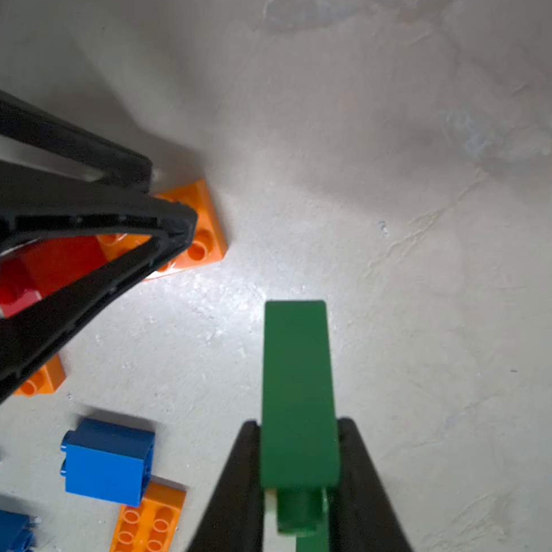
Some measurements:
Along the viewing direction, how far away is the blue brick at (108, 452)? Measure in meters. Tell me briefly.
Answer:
In this image, the depth of the blue brick at (108, 452) is roughly 0.188 m.
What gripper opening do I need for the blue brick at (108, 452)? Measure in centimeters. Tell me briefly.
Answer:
The blue brick at (108, 452) measures 4.2 cm across.
